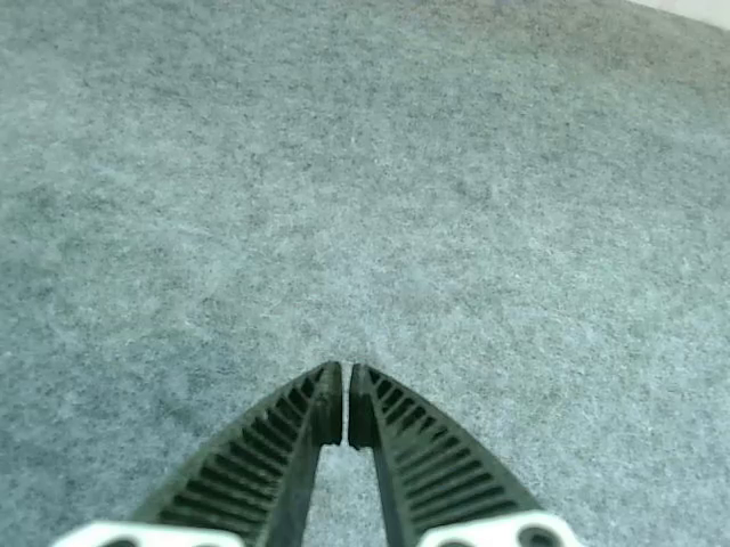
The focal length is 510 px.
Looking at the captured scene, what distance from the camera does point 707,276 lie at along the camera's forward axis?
263 millimetres

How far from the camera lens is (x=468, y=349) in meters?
0.208

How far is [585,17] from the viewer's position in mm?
378

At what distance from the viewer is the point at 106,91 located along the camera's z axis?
0.241 meters

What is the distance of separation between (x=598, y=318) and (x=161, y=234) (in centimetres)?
19.0

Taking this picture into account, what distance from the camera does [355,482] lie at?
6.72 inches

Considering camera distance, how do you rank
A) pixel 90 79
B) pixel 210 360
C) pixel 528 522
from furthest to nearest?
pixel 90 79 → pixel 210 360 → pixel 528 522

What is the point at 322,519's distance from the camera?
16.3cm

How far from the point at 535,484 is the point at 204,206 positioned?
0.168 m

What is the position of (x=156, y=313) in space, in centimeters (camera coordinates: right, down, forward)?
(-7.9, 1.4, 18.5)

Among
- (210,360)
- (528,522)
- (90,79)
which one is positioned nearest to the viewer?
(528,522)

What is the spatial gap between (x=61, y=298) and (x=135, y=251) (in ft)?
0.098

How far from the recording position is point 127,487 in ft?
0.511

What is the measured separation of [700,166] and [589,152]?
0.077 meters

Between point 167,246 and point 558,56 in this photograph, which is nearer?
point 167,246

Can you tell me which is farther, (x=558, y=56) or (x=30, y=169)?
(x=558, y=56)

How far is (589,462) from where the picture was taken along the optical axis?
0.194m

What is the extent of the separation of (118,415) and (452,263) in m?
0.142

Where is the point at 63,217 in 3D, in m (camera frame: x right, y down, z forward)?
(-0.121, -0.022, 0.199)

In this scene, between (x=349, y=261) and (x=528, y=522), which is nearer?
(x=528, y=522)

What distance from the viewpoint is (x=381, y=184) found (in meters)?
0.245

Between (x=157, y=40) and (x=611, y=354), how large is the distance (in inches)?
10.66

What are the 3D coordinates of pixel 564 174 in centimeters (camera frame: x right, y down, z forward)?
(10.1, -5.4, 27.9)
